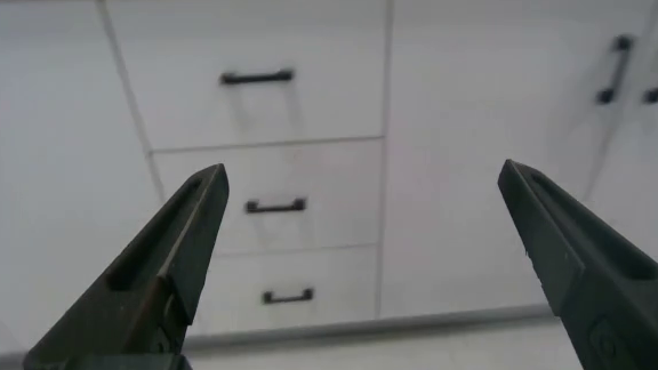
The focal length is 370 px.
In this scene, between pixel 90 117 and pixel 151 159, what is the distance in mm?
100

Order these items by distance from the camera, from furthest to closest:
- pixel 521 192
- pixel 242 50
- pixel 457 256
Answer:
pixel 457 256, pixel 242 50, pixel 521 192

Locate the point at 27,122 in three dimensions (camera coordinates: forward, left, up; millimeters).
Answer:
(551, 438, 91)

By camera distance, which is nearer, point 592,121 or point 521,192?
point 521,192

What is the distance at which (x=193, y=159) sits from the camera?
1.980ft

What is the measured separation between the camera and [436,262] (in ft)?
2.521

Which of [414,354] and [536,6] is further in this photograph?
[414,354]

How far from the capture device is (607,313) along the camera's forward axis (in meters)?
0.076

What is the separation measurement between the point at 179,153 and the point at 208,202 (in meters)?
0.530

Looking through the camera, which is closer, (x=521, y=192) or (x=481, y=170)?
(x=521, y=192)

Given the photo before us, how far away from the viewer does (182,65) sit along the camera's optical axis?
53.3 cm

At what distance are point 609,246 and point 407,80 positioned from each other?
520 millimetres

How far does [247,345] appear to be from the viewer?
0.898 metres

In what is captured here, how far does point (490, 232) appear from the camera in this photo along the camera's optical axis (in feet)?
2.439

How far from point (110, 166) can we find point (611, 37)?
2.665 ft

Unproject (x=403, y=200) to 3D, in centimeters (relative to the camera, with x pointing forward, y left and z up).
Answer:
(68.2, -13.7, -2.9)

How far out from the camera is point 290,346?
0.892 m

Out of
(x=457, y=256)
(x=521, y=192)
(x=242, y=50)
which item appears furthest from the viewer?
(x=457, y=256)

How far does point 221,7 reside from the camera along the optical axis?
50.1cm

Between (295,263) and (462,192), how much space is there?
34.5cm

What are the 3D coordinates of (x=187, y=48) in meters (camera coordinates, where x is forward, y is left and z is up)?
(0.523, 0.195, 0.188)

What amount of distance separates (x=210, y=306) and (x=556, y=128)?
2.429ft

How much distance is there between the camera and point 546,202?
0.101 metres
